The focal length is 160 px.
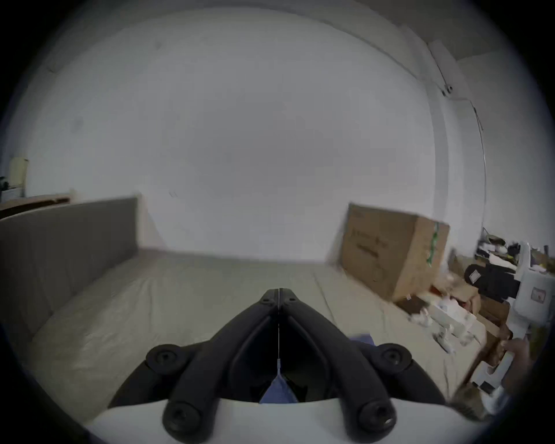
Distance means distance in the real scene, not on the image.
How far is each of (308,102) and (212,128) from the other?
28.02 inches

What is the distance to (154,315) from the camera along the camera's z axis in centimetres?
40.3

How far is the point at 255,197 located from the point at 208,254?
49.7 centimetres

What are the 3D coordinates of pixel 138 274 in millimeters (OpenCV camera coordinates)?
(-688, 256, 595)

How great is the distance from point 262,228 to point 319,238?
435mm

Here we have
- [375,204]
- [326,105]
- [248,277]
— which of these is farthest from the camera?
[375,204]

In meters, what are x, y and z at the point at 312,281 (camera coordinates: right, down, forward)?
(0.201, 0.337, 0.888)

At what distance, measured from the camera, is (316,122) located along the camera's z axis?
3.380 feet

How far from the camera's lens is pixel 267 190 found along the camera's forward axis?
104.8 centimetres

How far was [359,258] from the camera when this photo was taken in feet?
3.328

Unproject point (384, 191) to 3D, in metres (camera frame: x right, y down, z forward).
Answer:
(0.943, -0.278, 1.235)

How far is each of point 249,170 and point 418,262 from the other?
1.151 m

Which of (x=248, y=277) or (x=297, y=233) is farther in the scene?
(x=297, y=233)

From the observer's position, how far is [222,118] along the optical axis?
90.4cm

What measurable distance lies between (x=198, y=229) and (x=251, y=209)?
0.374 metres

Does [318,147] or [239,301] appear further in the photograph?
[318,147]

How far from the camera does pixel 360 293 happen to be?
78.3cm

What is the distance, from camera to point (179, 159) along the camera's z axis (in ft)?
2.927

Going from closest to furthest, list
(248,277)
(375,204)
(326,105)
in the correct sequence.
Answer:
(248,277)
(326,105)
(375,204)

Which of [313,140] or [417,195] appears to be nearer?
[313,140]

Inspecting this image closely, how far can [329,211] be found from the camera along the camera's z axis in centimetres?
116.9

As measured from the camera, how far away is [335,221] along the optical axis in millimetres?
1194

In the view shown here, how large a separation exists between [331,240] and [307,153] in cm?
67.1
